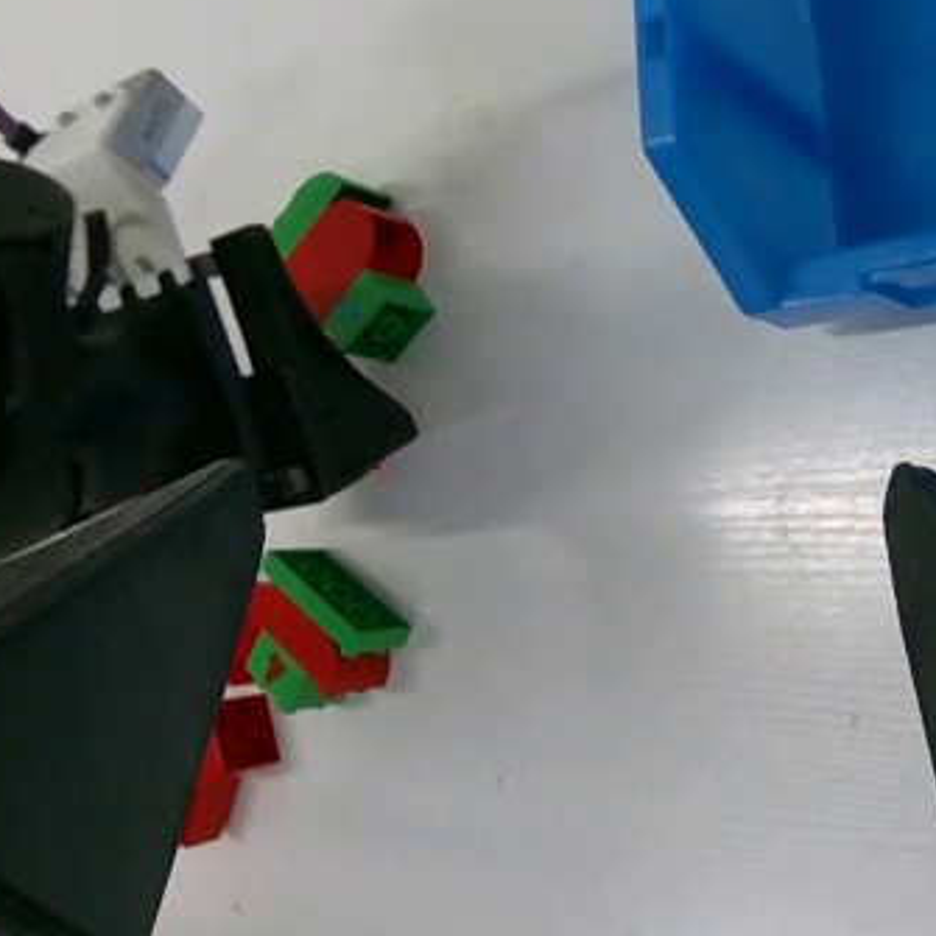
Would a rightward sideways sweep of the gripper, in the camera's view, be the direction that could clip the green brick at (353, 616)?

No.

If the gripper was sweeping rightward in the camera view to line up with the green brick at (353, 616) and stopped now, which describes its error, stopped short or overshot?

Overshot.

